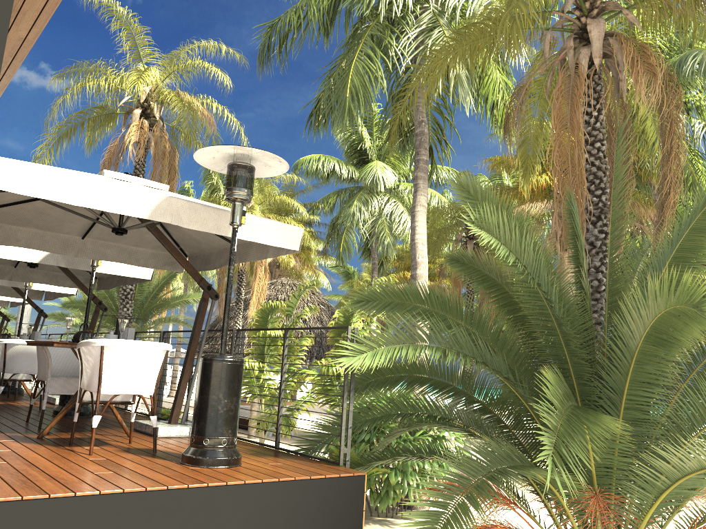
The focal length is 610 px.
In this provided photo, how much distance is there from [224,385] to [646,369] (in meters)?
3.01

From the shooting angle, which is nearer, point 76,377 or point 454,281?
point 76,377

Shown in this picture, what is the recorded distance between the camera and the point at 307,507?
382 cm

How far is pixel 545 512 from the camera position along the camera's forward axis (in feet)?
42.7

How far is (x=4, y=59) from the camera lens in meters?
4.97

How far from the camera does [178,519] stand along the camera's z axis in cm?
330

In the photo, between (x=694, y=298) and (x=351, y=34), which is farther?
(x=351, y=34)

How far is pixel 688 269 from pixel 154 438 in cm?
416

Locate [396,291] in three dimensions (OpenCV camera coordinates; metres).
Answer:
(0.43, 0.37, 5.95)

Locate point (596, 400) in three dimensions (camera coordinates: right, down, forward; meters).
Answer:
(2.14, 1.30, 5.38)

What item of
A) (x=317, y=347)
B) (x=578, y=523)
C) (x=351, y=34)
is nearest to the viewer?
(x=578, y=523)

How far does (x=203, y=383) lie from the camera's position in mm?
4083

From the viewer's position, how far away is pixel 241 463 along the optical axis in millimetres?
4126

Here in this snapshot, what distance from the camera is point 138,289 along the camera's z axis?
19906 millimetres

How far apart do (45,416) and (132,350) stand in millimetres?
2880

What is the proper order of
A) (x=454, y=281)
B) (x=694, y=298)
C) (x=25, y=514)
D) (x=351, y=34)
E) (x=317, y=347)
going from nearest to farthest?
(x=25, y=514) < (x=694, y=298) < (x=351, y=34) < (x=454, y=281) < (x=317, y=347)

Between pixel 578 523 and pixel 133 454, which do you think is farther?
pixel 578 523

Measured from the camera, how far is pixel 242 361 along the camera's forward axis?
4.21m

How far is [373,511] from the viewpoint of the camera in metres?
11.3

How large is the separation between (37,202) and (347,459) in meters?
3.78

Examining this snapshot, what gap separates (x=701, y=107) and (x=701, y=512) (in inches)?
749

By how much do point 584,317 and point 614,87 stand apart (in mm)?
4130

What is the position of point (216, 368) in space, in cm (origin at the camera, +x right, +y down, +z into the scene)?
(-91, 77, 408)
